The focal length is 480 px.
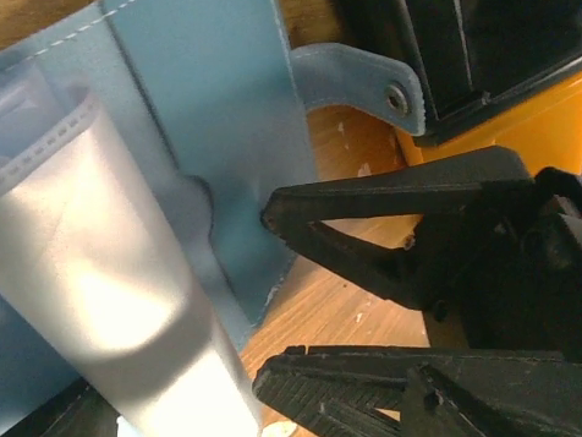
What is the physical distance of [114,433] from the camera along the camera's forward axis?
0.097m

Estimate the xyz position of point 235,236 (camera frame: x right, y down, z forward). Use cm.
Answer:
(-1.7, 0.6, 14.3)

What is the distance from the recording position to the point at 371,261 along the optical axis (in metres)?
0.169

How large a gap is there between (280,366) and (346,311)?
12.8 centimetres

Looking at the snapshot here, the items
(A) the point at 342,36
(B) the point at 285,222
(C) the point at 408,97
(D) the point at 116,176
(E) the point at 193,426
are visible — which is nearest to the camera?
(D) the point at 116,176

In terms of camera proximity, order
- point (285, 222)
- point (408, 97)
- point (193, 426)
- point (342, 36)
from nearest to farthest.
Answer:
1. point (193, 426)
2. point (408, 97)
3. point (285, 222)
4. point (342, 36)

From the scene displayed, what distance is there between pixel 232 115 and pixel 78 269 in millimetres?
71

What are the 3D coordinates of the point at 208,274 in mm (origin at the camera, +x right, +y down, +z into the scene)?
(-24, 16, 135)

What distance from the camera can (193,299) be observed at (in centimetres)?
9.4

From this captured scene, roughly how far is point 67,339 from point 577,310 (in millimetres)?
119

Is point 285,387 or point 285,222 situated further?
point 285,222

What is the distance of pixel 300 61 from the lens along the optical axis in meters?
0.147

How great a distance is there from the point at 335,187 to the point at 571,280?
0.066 meters

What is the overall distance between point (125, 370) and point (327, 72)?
0.102 m

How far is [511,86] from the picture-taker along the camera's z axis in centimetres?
18.7

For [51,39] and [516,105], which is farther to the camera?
[516,105]

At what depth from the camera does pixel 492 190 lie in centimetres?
14.5

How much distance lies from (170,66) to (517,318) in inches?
4.72

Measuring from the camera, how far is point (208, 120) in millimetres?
122

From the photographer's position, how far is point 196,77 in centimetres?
11.5

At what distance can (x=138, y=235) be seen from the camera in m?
0.079

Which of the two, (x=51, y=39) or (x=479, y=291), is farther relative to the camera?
(x=479, y=291)

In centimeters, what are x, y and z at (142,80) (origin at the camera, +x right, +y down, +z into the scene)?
(-3.2, -3.0, 10.2)
